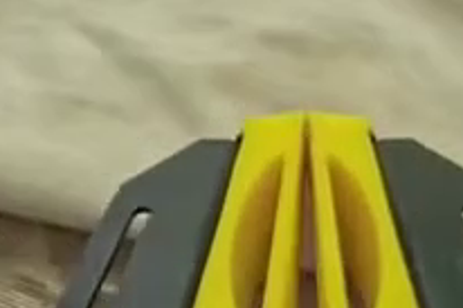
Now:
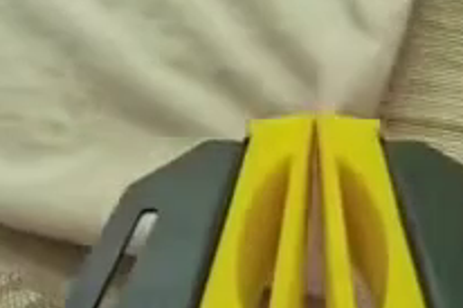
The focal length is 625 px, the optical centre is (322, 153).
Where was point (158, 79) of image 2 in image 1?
out of view
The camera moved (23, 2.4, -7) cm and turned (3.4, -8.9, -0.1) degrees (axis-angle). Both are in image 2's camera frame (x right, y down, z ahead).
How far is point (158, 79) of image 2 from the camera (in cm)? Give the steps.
In image 1: out of view, so can't triangulate
Estimated depth: about 25.7 cm
